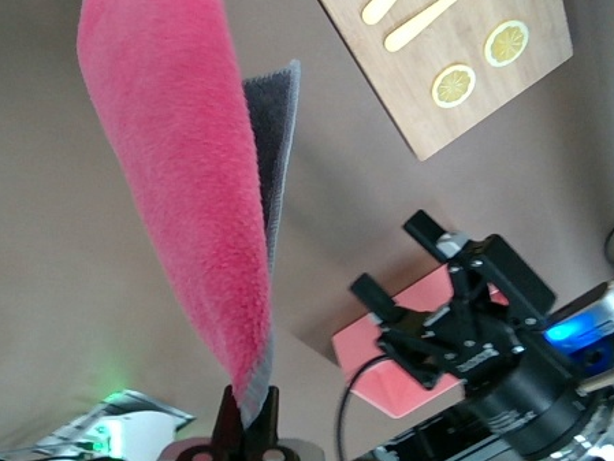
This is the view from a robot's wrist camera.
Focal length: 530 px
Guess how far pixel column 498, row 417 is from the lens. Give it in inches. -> 16.0
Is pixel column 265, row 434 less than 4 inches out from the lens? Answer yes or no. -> no
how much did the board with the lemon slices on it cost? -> Can't tell the price from a photo.
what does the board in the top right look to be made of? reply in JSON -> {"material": "wood"}
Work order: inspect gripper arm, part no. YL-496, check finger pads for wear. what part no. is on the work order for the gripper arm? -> The part number is YL-496.
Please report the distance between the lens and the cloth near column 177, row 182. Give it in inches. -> 6.1
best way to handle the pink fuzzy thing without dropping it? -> Keep a firm pinch on the fabric and move slowly, since it's soft and hangs loose.
